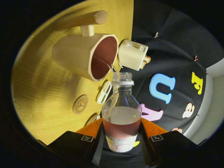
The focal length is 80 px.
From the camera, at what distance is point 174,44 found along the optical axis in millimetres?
637

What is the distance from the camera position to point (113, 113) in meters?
0.093

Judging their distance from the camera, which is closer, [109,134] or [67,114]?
[109,134]

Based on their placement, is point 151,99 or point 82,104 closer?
point 82,104

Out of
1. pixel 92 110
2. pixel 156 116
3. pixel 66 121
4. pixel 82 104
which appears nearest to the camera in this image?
pixel 66 121

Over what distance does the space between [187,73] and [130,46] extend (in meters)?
0.906

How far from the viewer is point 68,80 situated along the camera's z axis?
177mm

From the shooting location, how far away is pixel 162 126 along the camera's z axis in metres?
0.569

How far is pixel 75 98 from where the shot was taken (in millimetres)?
223

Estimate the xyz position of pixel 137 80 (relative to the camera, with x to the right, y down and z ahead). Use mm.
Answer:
(243, -44, 711)

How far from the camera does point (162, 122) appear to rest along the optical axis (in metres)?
0.580

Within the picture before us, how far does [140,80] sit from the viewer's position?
706mm

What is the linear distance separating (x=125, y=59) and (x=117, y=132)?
45.2cm

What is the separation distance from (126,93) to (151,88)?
0.677 metres

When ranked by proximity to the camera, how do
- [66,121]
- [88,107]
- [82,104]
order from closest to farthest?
[66,121]
[82,104]
[88,107]

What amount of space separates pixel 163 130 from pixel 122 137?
61 millimetres

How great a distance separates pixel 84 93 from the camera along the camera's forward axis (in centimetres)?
26.4

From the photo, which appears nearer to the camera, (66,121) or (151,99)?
(66,121)

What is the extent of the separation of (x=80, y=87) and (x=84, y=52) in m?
0.190

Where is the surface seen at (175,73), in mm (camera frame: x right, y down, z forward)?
(722, -148, 651)

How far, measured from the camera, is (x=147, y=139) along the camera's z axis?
5.9cm

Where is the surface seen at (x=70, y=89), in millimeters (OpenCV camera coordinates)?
(-117, 15, 194)

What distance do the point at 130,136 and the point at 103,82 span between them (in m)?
0.343
